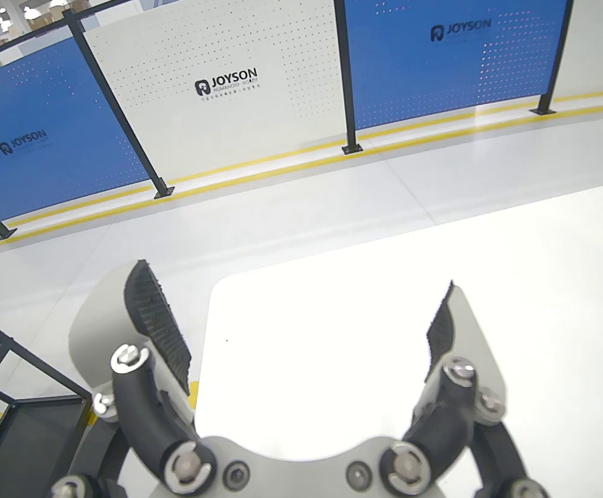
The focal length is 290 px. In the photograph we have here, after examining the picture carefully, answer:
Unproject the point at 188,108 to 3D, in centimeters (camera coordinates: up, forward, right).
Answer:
(89.9, 191.0, -72.1)

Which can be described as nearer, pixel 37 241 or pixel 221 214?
pixel 221 214

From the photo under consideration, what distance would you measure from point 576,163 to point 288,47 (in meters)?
1.794

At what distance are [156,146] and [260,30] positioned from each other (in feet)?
3.277

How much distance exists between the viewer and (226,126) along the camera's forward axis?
2007 millimetres

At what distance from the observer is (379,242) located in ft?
1.382

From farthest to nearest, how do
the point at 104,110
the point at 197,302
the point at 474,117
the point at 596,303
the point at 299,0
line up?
the point at 474,117
the point at 104,110
the point at 299,0
the point at 197,302
the point at 596,303

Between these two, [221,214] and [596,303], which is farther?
[221,214]

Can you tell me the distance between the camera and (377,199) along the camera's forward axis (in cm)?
165.2

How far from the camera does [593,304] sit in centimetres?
28.1

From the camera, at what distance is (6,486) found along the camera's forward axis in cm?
75.2

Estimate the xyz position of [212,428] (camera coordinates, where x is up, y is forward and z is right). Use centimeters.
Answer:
(-16.9, 25.8, -8.4)

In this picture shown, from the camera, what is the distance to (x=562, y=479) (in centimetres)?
17.8

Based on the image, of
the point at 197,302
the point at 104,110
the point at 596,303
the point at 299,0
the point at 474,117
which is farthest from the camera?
the point at 474,117

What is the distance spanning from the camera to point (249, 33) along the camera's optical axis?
1.697m

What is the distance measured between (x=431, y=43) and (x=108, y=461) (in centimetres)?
232.1

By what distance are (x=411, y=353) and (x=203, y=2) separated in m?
2.039

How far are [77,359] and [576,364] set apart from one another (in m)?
0.363

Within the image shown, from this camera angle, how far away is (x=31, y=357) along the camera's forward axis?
79.1cm

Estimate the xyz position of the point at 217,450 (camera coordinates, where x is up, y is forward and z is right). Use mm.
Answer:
(-44, 60, -19)

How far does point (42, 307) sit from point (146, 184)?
3.542 feet

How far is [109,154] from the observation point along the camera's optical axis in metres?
2.022
